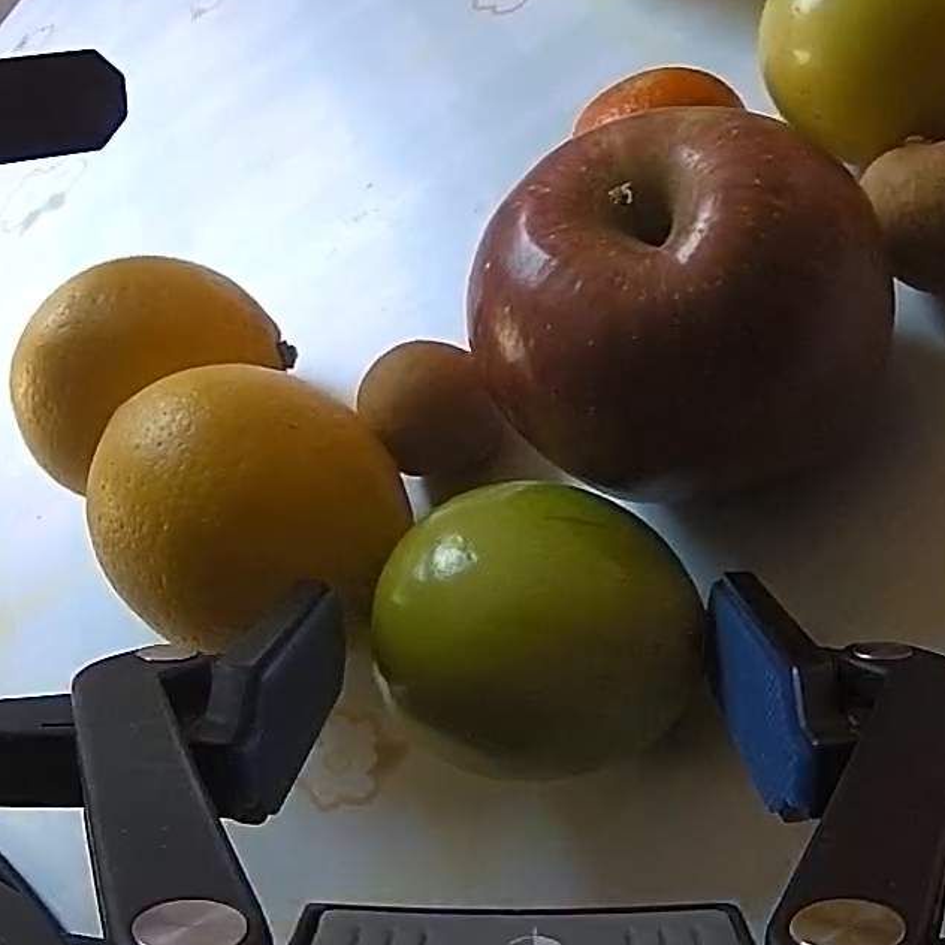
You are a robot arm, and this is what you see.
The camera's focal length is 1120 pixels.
Operator: Which sits closer to the frame's right border: the kiwi at 942,202 or the red apple at 685,302?
Options: the kiwi | the red apple
Robot: the kiwi
Operator: If the image were spun a whole turn in its own plane, would the red apple at 685,302 lie to the left or right of the green apple at 875,39?
Options: left | right
Robot: left
Operator: If the image were displayed upside down on a monitor, which of the kiwi at 942,202 or the green apple at 875,39 would a viewer see further up the screen?
Options: the green apple | the kiwi
Robot: the kiwi
Operator: Which is safer from a crop that removes the bottom part of the photo, the kiwi at 942,202 or the green apple at 875,39?
Options: the kiwi | the green apple
Robot: the green apple
